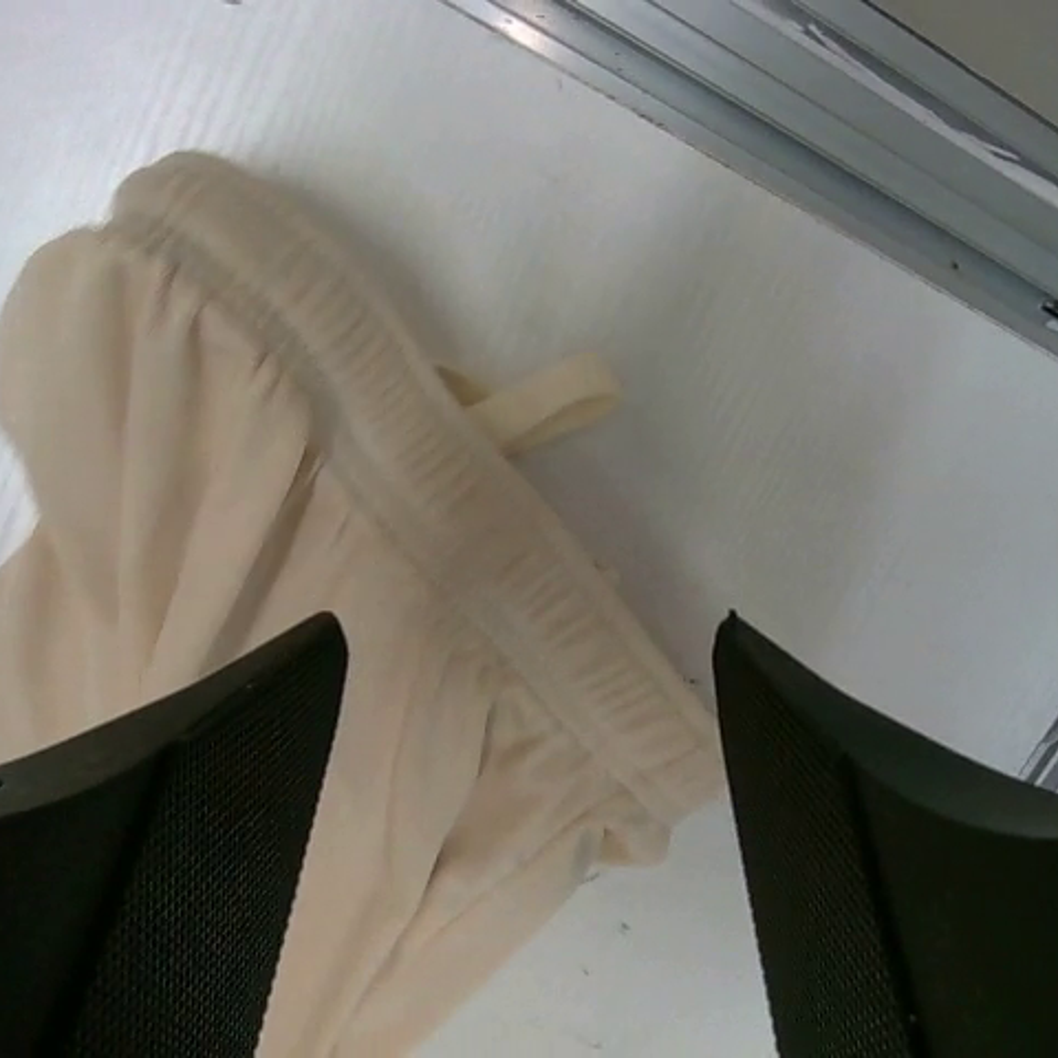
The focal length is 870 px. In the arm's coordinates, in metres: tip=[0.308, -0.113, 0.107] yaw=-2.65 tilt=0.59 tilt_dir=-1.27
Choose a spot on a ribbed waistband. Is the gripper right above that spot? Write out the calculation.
Ribbed waistband: at (470, 523)
Spot straight below the gripper: (501, 520)
Error right in the image ≈ -0.008 m
Error up in the image ≈ 0.000 m
Image right, in the arm's axes = (cos(yaw), sin(yaw)) = (cos(-2.65), sin(-2.65)) = (-0.882, -0.472)
Image up, in the arm's axes = (-sin(yaw), cos(yaw)) = (0.472, -0.882)
Move = error right × image right + error up × image up = -0.008 × (-0.882, -0.472) + 0.000 × (0.472, -0.882) = (0.007, 0.004) m
Goal = tip + move = (0.308, -0.113) + (0.007, 0.004) = (0.315, -0.109) m
Length of the move = √(0.007² + 0.004²) = 0.008 m
Lined up (within 0.02 m)? 0.008 < 0.02, so yes
